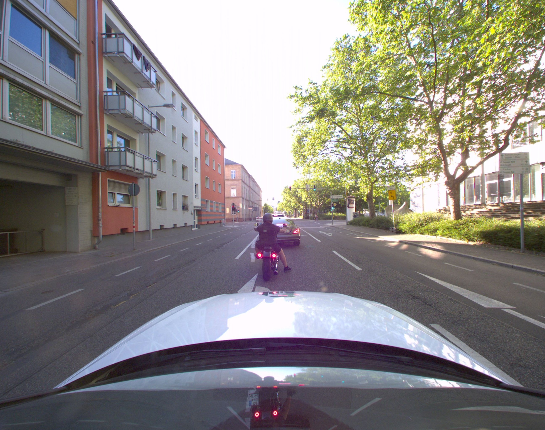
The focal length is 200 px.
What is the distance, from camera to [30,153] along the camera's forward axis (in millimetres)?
6450

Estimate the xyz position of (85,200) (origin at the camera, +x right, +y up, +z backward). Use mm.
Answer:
(-8554, 578, -9133)

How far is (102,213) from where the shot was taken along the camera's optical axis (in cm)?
985

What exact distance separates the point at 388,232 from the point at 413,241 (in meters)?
5.05

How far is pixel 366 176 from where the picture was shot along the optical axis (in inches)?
741

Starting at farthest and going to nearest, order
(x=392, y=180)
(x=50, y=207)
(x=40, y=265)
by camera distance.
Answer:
(x=392, y=180)
(x=50, y=207)
(x=40, y=265)

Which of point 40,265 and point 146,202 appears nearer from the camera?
point 40,265

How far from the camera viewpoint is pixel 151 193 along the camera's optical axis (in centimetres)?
1368

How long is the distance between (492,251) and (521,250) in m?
0.76

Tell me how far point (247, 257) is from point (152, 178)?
29.3ft

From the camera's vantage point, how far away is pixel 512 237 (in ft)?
25.5

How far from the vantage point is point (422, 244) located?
9836mm

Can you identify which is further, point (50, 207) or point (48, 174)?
point (50, 207)

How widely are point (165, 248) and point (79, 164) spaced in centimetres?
496

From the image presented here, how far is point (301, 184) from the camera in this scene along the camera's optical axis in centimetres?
5334

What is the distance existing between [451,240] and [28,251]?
19.3 metres

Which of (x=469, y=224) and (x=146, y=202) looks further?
(x=146, y=202)

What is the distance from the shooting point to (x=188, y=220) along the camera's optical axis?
18.9 metres

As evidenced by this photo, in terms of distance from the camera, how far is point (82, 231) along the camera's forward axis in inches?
354

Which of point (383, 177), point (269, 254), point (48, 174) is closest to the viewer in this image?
point (269, 254)

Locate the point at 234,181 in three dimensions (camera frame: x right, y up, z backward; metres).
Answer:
(-10.04, 7.55, -48.71)

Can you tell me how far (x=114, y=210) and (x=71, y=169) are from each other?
102 inches

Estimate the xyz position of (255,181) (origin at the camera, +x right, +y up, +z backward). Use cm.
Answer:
(-723, 1125, -7140)
